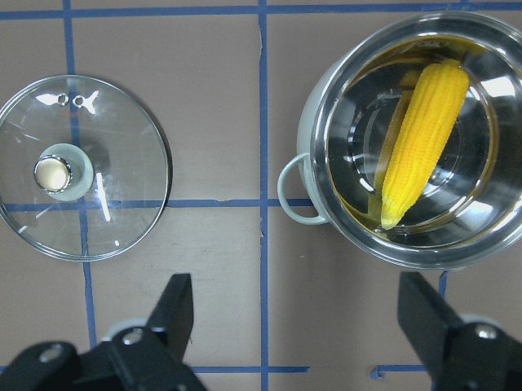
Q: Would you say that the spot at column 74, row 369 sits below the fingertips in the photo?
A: Yes.
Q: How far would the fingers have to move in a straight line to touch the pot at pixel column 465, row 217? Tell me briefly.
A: Around 320mm to the pot.
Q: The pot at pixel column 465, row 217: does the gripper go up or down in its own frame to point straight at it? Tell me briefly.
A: Move down.
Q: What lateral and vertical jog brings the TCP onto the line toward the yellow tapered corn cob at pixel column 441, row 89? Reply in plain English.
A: Needs 154mm to the right and 95mm up to point at the yellow tapered corn cob at pixel column 441, row 89.
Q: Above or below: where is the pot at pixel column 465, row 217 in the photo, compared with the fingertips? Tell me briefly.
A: In the photo, the pot at pixel column 465, row 217 is above the fingertips.
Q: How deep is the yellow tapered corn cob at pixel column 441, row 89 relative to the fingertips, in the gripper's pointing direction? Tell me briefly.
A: Looks like 244mm.
